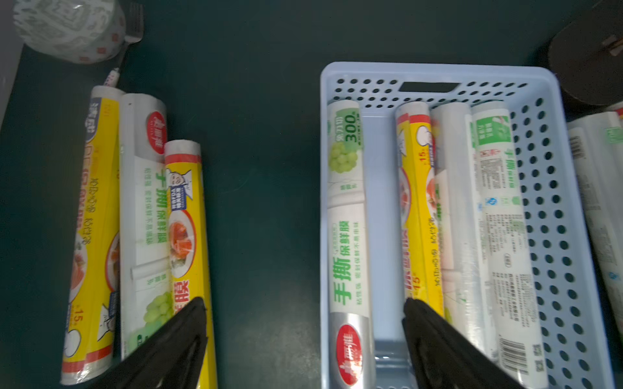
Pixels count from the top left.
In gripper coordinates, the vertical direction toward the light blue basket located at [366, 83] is up.
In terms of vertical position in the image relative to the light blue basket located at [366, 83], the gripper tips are further down.
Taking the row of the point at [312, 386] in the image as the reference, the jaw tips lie above it.
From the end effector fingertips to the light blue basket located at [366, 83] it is 23.2 centimeters.
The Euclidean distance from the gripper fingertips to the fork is 41.8 centimeters.
